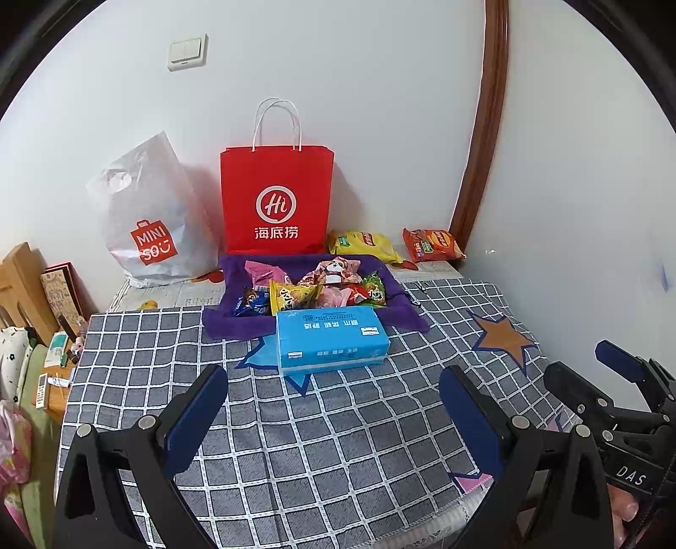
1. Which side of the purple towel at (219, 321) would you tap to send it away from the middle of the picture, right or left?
right
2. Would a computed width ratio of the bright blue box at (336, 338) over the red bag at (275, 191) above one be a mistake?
yes
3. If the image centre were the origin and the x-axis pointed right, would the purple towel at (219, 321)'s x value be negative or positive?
negative
